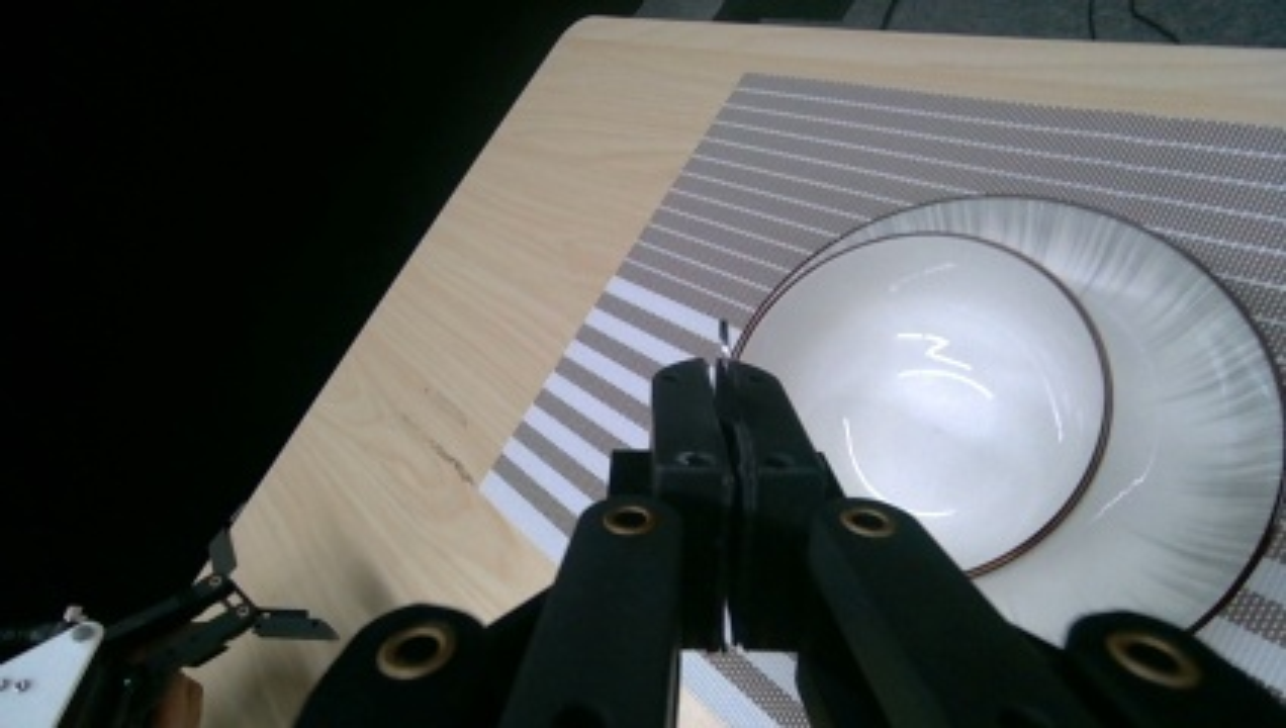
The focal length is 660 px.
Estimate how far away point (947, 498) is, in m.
0.238
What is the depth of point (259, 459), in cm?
62.1
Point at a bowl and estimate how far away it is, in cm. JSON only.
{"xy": [941, 377], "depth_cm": 24.4}
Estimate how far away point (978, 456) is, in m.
0.236
